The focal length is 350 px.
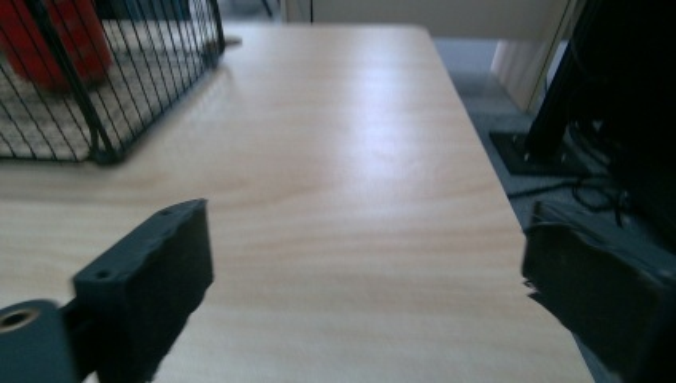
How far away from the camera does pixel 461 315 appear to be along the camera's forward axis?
0.445ft

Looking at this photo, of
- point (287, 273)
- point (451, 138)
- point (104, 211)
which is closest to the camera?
point (287, 273)

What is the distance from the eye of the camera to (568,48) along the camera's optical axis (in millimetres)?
1116

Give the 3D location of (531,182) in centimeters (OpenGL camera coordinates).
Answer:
(61.6, 2.7, -109.2)

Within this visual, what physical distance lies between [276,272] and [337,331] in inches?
1.53

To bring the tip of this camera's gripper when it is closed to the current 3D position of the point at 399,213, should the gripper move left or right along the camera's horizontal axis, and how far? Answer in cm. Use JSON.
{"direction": "right", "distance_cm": 2.4}

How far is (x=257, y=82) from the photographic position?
12.71 inches

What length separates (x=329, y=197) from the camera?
19.3cm

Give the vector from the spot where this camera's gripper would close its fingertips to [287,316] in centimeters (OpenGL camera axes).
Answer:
(-2.8, -4.3, -2.5)

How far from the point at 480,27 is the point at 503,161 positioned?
0.683 metres

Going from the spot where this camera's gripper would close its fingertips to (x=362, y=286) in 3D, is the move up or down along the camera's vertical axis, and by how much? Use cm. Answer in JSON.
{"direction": "down", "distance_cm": 3.4}

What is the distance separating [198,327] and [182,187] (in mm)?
96

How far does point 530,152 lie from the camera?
1.202 m

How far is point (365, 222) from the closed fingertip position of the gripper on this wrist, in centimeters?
6.5

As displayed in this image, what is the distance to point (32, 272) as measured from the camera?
157 mm

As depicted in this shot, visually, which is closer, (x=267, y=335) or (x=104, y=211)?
(x=267, y=335)

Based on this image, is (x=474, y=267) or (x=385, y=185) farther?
(x=385, y=185)

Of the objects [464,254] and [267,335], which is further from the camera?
[464,254]

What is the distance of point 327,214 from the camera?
0.182m

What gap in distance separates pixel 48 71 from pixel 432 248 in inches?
12.68

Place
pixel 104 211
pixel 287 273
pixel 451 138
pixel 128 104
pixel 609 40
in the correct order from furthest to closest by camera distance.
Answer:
pixel 609 40 → pixel 128 104 → pixel 451 138 → pixel 104 211 → pixel 287 273

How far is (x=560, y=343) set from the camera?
4.95 inches

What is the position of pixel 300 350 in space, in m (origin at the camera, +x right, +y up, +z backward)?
(-0.013, -0.058, -0.126)

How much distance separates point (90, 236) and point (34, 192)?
66 mm

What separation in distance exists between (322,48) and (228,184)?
0.836 feet

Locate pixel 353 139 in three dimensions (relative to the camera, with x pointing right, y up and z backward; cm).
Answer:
(1.1, 3.6, -24.0)

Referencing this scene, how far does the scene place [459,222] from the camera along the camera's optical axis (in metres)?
0.175
